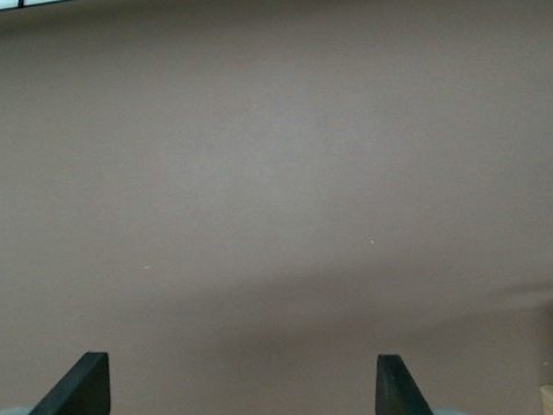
In this image, the depth of pixel (13, 205) is roughly 0.55 m.
The photo places pixel (190, 246) at a depth of 0.55 m.
In terms of distance to the camera, between pixel (75, 386) and pixel (417, 182) the larger belongs to pixel (417, 182).
